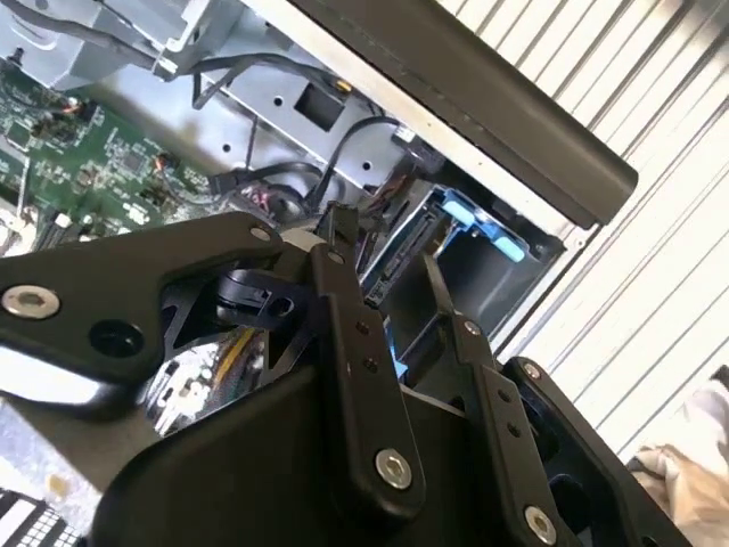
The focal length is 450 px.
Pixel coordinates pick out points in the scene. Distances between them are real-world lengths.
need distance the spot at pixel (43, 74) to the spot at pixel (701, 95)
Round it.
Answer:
Roughly 46 centimeters.
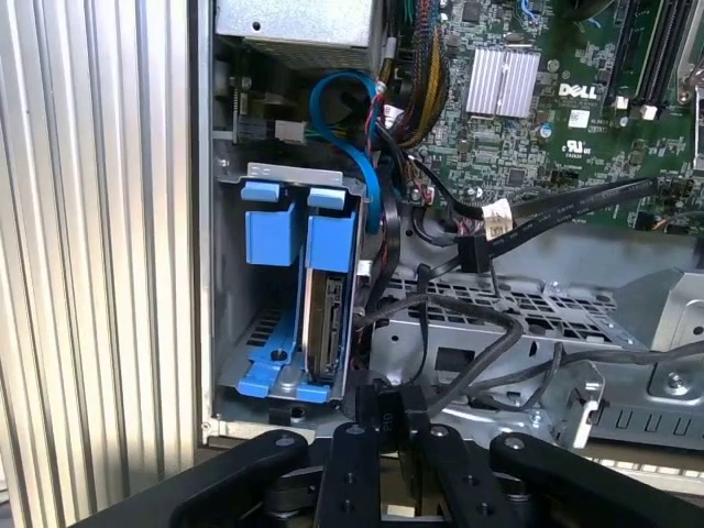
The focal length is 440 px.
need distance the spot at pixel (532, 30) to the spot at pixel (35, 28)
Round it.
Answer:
Roughly 37 centimeters.
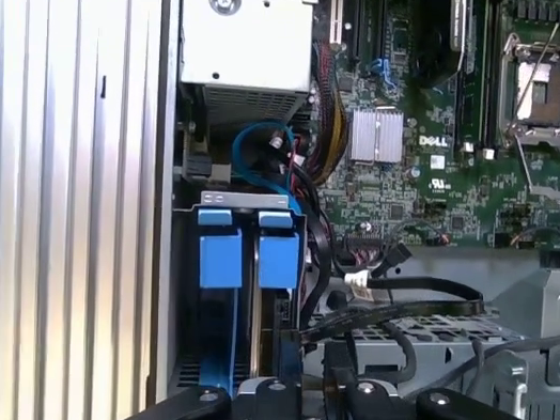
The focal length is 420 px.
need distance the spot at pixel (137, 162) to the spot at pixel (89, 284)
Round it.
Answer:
Roughly 11 centimeters.
